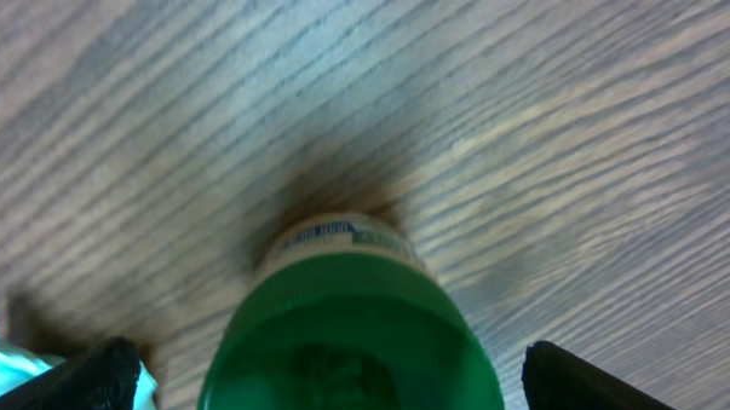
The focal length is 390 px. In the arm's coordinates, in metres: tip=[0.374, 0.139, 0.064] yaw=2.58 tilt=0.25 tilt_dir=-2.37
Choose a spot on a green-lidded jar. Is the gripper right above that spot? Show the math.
Green-lidded jar: at (351, 357)
Where the gripper would land: (338, 360)
Error right in the image ≈ 0.002 m
Error up in the image ≈ 0.010 m
Image right, in the arm's axes = (cos(yaw), sin(yaw)) = (cos(2.58), sin(2.58)) = (-0.846, 0.533)
Image up, in the arm's axes = (-sin(yaw), cos(yaw)) = (-0.533, -0.846)
Move = error right × image right + error up × image up = 0.002 × (-0.846, 0.533) + 0.010 × (-0.533, -0.846) = (-0.007, -0.007) m
Goal = tip + move = (0.374, 0.139) + (-0.007, -0.007) = (0.367, 0.132) m
Distance to move = √((-0.007)² + (-0.007)²) = 0.010 m
Lined up (within 0.02 m)? 0.010 < 0.02, so yes
